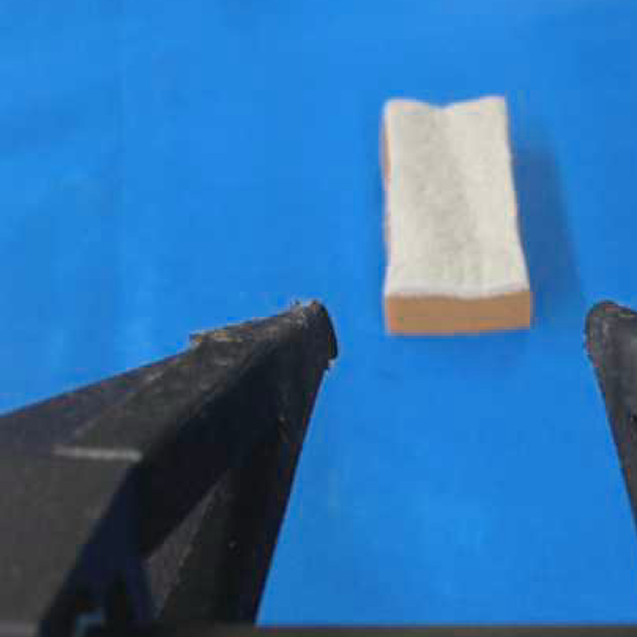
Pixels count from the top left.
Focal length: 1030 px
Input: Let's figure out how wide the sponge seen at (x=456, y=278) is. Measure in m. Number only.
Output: 0.052
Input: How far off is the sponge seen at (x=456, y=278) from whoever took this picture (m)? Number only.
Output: 0.393
